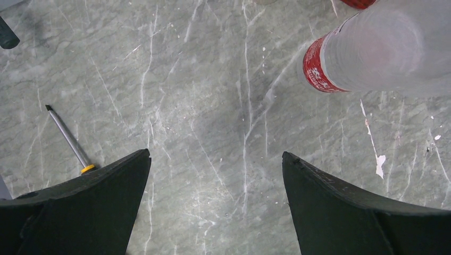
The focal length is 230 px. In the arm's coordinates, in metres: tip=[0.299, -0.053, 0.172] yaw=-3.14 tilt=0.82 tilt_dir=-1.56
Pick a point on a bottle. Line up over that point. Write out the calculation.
Bottle: at (384, 53)
Where the gripper would land: (221, 133)
Gap right in the image ≈ 0.102 m
Gap up in the image ≈ 0.065 m
Image right, in the arm's axes = (cos(yaw), sin(yaw)) = (cos(-3.14), sin(-3.14)) = (-1.000, -0.002)
Image up, in the arm's axes = (-sin(yaw), cos(yaw)) = (0.002, -1.000)
Move = gap right × image right + gap up × image up = 0.102 × (-1.000, -0.002) + 0.065 × (0.002, -1.000) = (-0.102, -0.065) m
New position = tip + move = (0.299, -0.053) + (-0.102, -0.065) = (0.197, -0.118) m
Length of the move = √((-0.102)² + (-0.065)²) = 0.121 m
Lined up to begin with (within 0.02 m)? 0.121 ≥ 0.02, so no
